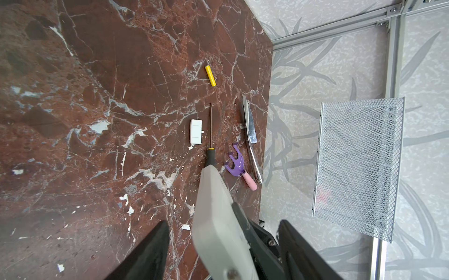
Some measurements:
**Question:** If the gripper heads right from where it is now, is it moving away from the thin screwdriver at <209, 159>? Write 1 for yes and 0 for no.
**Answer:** 1

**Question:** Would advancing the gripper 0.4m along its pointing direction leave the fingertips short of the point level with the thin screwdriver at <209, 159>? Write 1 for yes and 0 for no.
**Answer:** 0

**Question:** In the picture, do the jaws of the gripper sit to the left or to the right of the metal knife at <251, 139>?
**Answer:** left

